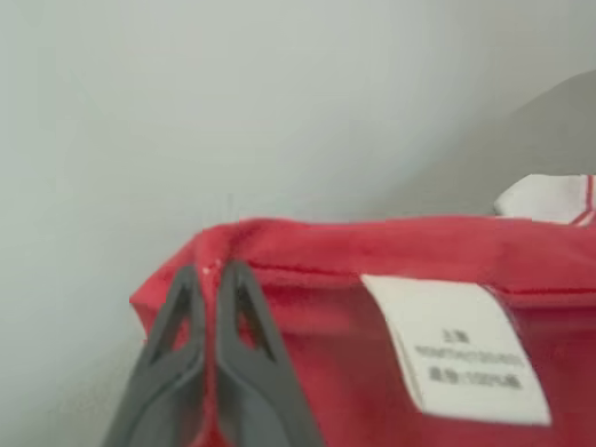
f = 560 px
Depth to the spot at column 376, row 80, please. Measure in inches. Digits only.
23.3
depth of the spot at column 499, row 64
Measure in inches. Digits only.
27.8
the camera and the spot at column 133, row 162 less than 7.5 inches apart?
No.
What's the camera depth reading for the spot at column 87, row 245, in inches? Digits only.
17.2
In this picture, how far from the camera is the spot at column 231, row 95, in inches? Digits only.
19.2
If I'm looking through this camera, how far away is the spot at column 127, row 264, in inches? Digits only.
18.3
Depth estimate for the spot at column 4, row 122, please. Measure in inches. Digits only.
14.8
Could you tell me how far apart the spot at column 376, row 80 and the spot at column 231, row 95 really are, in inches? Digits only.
6.8
